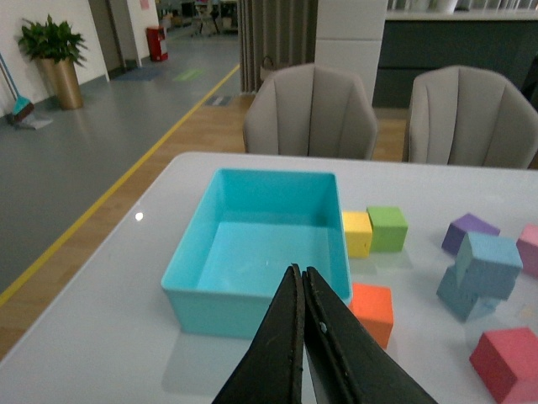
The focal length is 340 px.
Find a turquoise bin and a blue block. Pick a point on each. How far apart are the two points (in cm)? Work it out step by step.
Turquoise bin: at (232, 268), depth ≈ 58.2 cm
Blue block: at (488, 260), depth ≈ 41.8 cm
Offset across the image ≈ 34.2 cm
Depth offset = 58.2 - 41.8 = 16.4 cm
Total distance = √(offset across the image² + depth offset²) = √(34.2² + 16.4²) = 37.9 cm
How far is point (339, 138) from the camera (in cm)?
102.1
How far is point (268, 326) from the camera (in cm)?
7.2
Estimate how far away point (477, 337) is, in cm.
46.4
